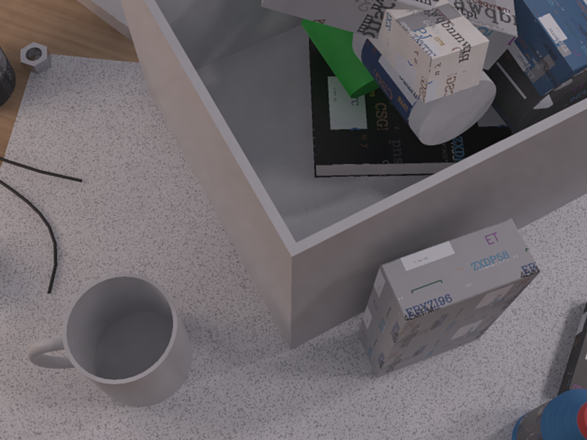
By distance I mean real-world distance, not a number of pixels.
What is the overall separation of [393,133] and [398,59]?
0.543ft

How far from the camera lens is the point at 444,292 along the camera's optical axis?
0.46 metres

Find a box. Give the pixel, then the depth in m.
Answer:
(444, 296), 0.461 m

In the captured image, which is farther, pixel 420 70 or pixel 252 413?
pixel 252 413

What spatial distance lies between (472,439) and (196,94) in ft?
1.15

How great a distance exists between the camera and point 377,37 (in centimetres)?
52.9

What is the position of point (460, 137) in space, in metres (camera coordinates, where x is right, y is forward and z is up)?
(0.153, 0.672, 0.076)

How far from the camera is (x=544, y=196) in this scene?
0.60 meters

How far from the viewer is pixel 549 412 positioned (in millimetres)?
512

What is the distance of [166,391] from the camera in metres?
0.58

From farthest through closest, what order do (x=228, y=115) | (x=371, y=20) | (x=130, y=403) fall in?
(x=228, y=115)
(x=130, y=403)
(x=371, y=20)

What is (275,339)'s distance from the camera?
622 millimetres

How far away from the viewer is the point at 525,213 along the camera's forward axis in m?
0.62

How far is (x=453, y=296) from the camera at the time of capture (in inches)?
18.17

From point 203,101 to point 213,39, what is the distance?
0.862 feet

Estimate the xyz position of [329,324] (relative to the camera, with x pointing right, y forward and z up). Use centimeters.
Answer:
(3.0, 61.0, -8.7)

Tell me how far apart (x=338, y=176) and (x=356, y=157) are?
0.096 feet

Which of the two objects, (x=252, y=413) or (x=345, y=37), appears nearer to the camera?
(x=252, y=413)
